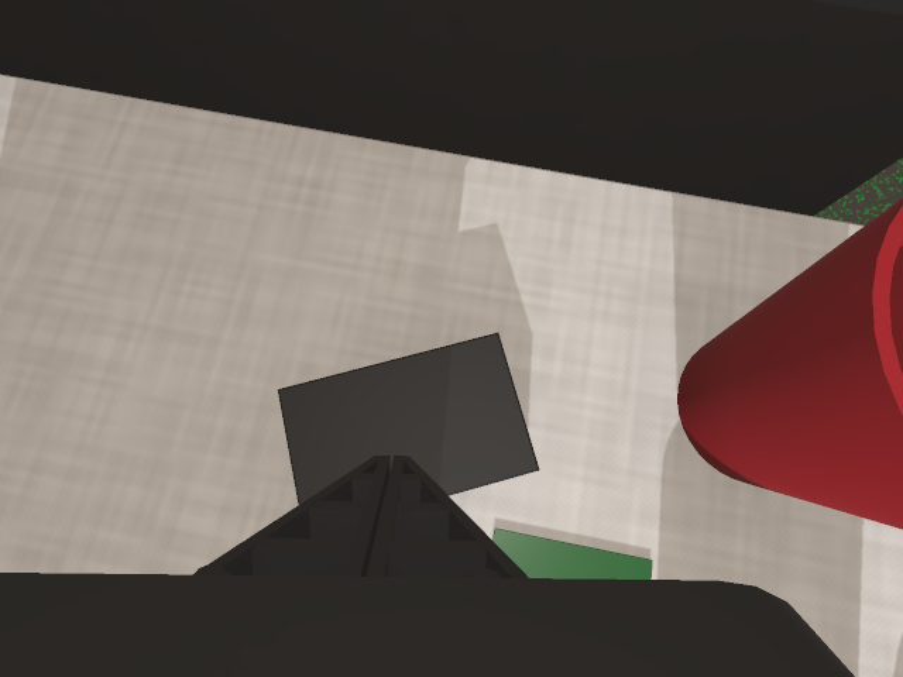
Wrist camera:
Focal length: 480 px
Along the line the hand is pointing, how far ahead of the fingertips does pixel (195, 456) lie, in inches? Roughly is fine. ~2 inches
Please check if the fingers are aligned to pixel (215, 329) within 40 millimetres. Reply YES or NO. NO
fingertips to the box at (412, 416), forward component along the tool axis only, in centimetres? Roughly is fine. ~3 centimetres
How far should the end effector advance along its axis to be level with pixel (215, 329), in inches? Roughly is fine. ~3 inches
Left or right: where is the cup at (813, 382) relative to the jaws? right
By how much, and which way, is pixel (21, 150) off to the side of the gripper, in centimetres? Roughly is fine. 17 centimetres left
